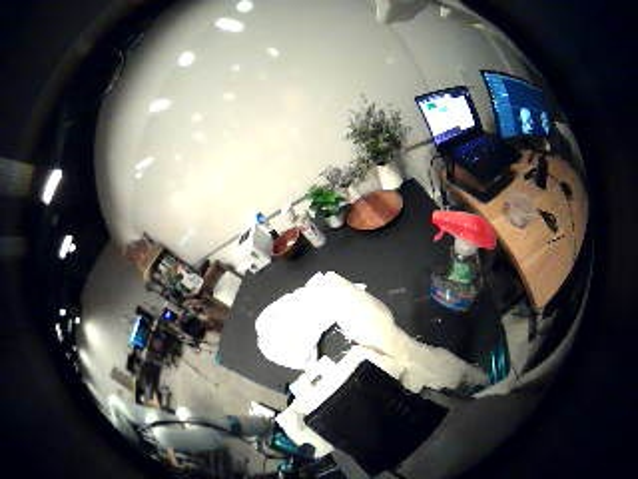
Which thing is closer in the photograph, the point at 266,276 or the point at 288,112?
the point at 288,112

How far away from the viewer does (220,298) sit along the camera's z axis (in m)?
1.186

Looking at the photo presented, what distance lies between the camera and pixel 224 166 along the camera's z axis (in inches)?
31.71

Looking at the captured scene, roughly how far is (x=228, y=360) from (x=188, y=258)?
168.1 centimetres

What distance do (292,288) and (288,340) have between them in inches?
9.43

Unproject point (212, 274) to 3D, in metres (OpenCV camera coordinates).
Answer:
(-1.096, 0.396, 1.340)

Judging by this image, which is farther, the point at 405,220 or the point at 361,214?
the point at 361,214

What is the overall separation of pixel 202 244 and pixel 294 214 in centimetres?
124.3

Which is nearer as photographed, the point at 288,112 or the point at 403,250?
the point at 403,250

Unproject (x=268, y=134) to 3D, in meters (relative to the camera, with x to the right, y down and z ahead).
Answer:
(-0.261, -0.530, 0.673)

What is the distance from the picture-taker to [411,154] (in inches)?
25.46

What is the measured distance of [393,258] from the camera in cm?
47.6

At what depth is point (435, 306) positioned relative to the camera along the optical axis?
0.994 feet

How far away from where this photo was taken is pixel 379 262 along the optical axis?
1.641 ft

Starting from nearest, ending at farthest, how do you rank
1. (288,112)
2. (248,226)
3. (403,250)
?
(403,250)
(288,112)
(248,226)

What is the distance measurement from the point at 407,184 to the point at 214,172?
3.862ft

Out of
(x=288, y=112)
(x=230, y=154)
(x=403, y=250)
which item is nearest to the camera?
(x=403, y=250)

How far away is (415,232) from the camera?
0.490 metres

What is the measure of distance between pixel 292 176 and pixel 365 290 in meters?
0.699

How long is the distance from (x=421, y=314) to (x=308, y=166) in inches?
31.70

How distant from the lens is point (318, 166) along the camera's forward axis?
0.765 metres

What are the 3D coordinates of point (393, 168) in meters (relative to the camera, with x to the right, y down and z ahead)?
(0.344, -0.308, 0.608)

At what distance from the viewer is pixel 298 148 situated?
2.337ft
